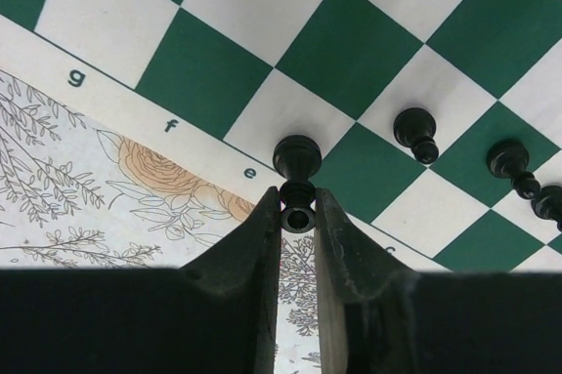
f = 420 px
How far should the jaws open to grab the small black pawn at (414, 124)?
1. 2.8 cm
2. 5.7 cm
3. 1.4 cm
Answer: 3
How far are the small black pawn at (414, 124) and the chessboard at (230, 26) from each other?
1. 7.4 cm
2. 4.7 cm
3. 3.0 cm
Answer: 1
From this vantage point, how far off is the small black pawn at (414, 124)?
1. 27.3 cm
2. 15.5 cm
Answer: 2
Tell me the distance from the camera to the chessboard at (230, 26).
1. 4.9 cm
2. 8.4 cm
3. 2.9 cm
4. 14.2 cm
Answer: 4
